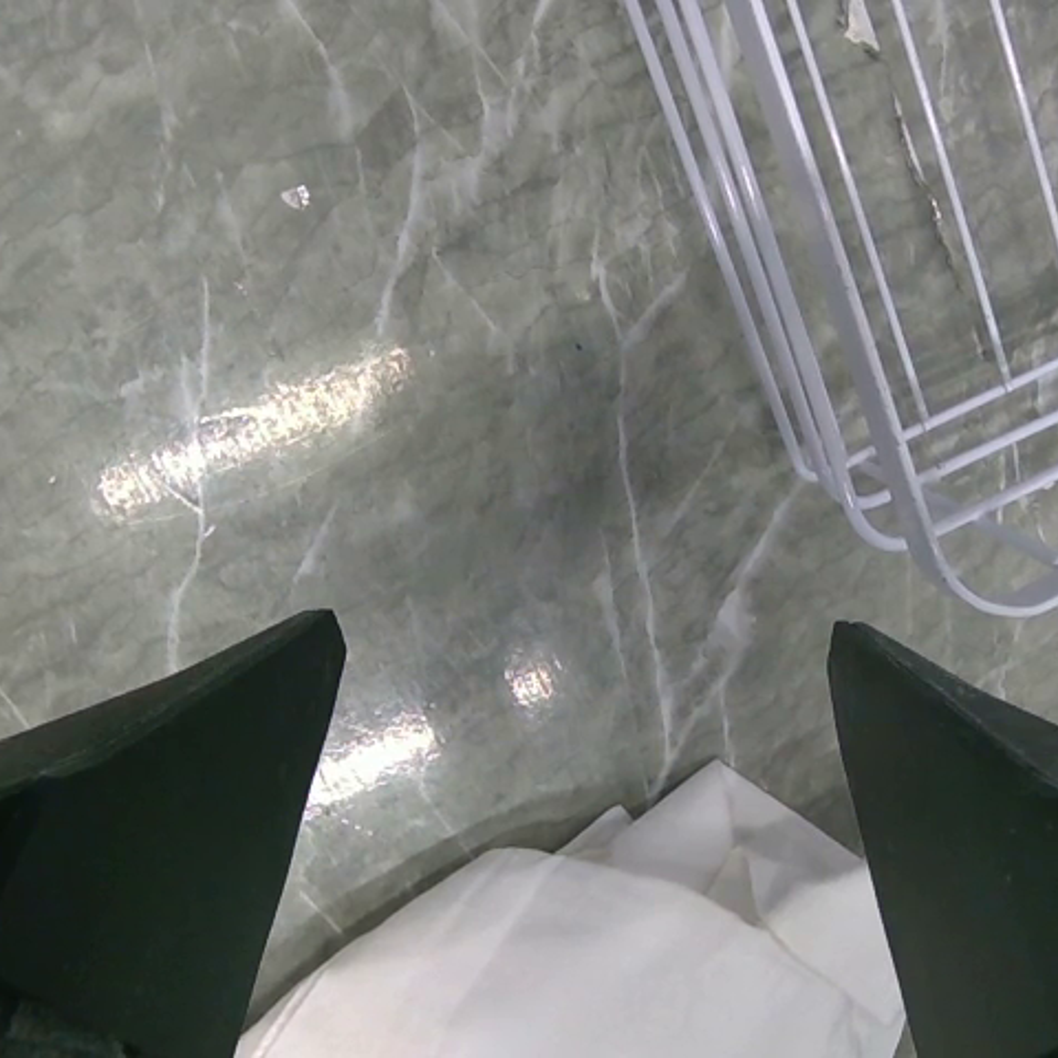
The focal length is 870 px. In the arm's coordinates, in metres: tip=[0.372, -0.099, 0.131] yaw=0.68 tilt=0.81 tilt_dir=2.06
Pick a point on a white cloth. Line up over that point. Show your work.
White cloth: pixel (710, 926)
Going straight down, the gripper lands at: (523, 556)
Gap right in the image: about 0.049 m
Gap up in the image: about -0.100 m
Image right, in the arm's axes = (cos(yaw), sin(yaw)) = (cos(0.68), sin(0.68)) = (0.778, 0.629)
Image up, in the arm's axes = (-sin(yaw), cos(yaw)) = (-0.629, 0.778)
Move = gap right * image right + gap up * image up = 0.049 * (0.778, 0.629) + (-0.100) * (-0.629, 0.778) = (0.101, -0.047) m
Goal = tip + move = (0.372, -0.099) + (0.101, -0.047) = (0.473, -0.146) m
Distance to move = sqrt(0.101^2 + (-0.047)^2) = 0.111 m
Already lined up (within 0.02 m)? 0.111 >= 0.02, so no
